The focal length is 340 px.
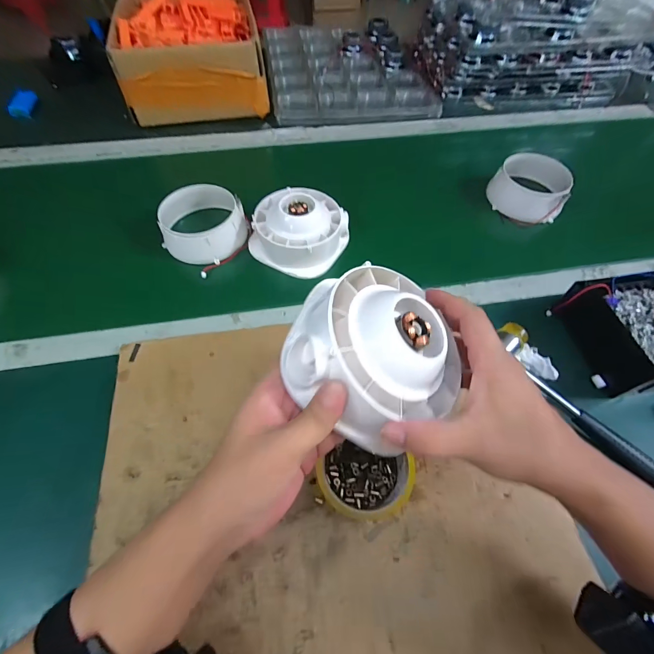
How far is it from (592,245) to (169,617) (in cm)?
123.4

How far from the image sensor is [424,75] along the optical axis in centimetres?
79.6

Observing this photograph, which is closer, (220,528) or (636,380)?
(220,528)

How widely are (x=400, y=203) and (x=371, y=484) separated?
29.11 inches

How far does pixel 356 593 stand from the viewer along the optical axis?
30.2 centimetres

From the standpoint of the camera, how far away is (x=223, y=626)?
28.6 centimetres

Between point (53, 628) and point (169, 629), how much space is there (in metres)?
0.062

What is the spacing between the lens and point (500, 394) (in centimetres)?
22.7

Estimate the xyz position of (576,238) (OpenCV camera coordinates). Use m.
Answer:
(0.732, -0.259, 1.005)

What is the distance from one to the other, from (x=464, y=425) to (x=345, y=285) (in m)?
0.127

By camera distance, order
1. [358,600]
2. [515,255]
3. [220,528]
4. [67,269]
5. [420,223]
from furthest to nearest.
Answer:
[515,255] > [420,223] > [67,269] > [358,600] > [220,528]

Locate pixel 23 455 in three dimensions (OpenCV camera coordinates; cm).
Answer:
(-34.6, 14.6, 38.9)

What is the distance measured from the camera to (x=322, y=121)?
2.380 feet

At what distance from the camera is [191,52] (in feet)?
2.017

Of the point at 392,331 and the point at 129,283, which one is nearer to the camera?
the point at 392,331

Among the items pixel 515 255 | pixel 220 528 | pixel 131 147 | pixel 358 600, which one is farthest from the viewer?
pixel 515 255

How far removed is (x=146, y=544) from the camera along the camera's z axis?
206 mm

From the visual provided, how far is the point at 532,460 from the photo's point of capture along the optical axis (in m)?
0.213

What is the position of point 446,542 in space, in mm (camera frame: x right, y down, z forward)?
(112, 203, 321)

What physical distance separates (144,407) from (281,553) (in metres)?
0.212

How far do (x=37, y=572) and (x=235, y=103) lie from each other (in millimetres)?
794

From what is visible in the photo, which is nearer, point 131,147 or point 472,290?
point 472,290

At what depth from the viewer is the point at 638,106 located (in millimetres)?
790
